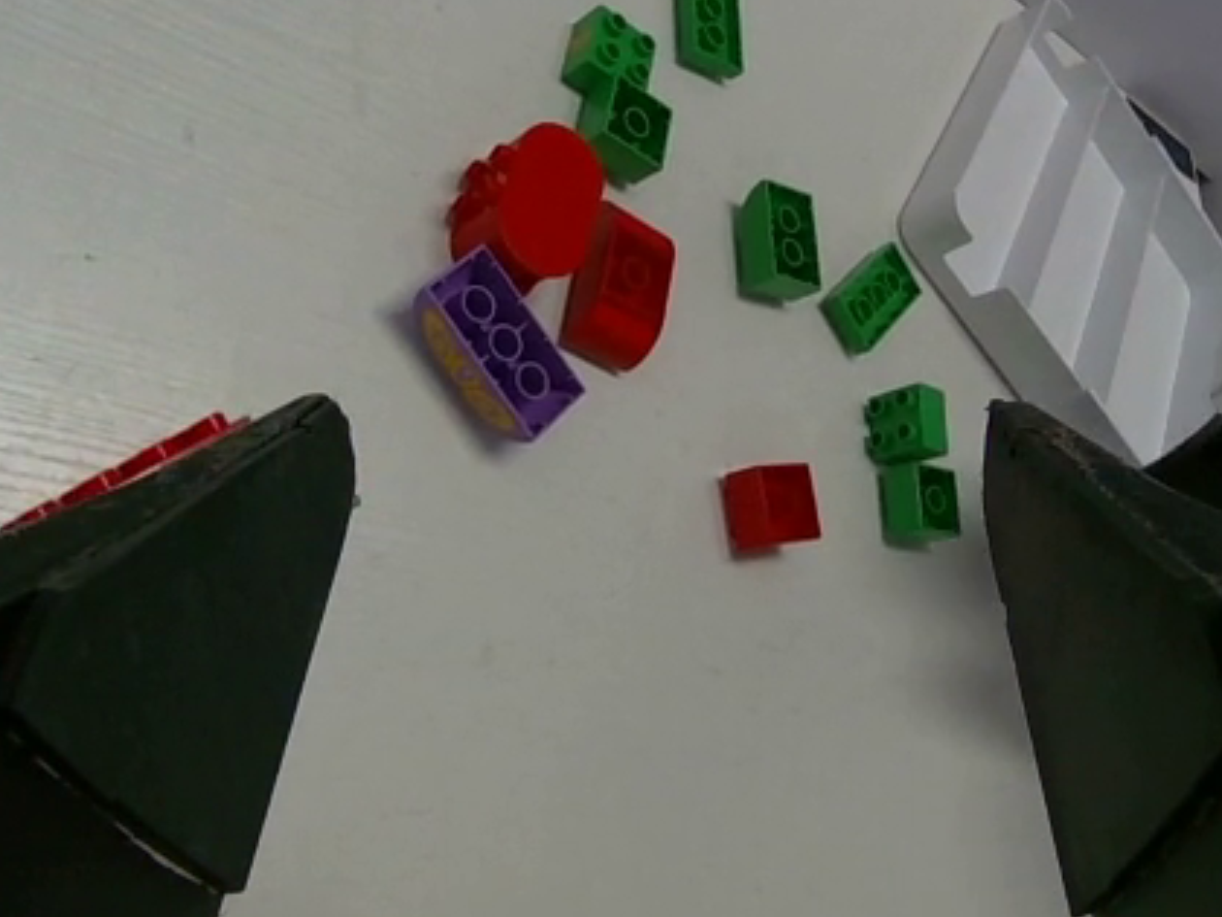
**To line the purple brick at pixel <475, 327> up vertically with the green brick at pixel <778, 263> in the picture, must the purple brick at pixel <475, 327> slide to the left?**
no

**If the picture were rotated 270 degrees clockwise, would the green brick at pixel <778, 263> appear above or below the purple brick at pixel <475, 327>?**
above

